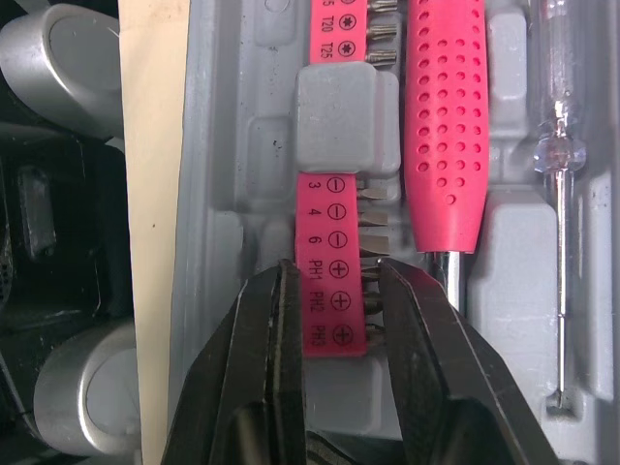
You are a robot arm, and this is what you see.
1. Which is closer to where the photo was taken from, the spot at pixel (37,433) or the spot at pixel (220,183)?
spot at pixel (220,183)
2. How much more distant than the spot at pixel (420,198) is the spot at pixel (153,57), in centimetres? Digits only.
3.1
3. What's the z-distance of the spot at pixel (571,51) from the camera, in centimetres? Digits only.
9.8
4. Depth reading at the spot at pixel (479,182), in centimetres? Digits only.
9.8
5. What distance separates the spot at pixel (580,402) from the camera, in centimetres? Digits only.
9.0
6. How far off is the spot at pixel (220,183) from the spot at pixel (37,433), in centimetres? Digits only.
24.6
7. how far is the spot at pixel (571,51) from the spot at pixel (153,57) in real life
I need it in centimetres. Digits only.
12.8
